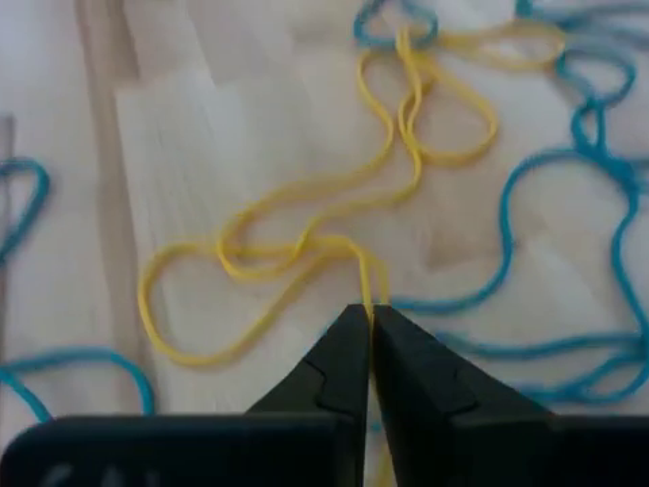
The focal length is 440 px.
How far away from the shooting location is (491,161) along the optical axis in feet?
0.534

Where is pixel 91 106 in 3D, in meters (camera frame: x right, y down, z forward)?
(-0.103, -0.061, 0.195)

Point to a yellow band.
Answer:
[299,250]

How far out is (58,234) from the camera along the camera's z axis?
6.16 inches

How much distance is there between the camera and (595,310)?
0.128 metres

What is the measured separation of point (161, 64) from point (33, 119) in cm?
6.1

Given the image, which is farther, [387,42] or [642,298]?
[387,42]

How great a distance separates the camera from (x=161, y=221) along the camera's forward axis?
0.157m

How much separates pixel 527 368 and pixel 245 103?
0.149m

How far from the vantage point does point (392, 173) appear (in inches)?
6.40

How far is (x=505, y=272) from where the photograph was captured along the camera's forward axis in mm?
136

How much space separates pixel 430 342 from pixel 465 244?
0.227 ft

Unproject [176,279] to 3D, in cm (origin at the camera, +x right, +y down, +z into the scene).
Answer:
(-4.8, 1.2, 14.3)

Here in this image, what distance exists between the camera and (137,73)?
20.7 cm

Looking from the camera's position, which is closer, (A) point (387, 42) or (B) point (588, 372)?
(B) point (588, 372)

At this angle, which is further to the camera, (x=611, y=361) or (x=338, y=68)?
(x=338, y=68)

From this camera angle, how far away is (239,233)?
5.98 inches

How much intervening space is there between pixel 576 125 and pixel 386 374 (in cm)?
14.0
